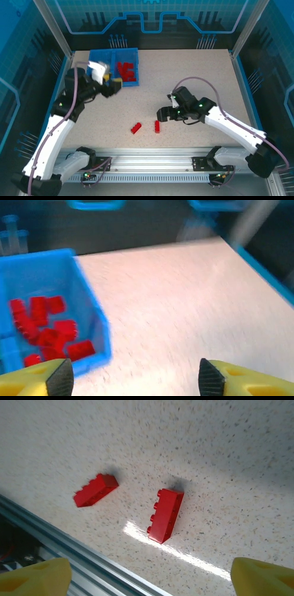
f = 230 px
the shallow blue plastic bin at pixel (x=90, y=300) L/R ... Left.
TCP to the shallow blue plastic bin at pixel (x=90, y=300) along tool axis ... 11.5 inches.
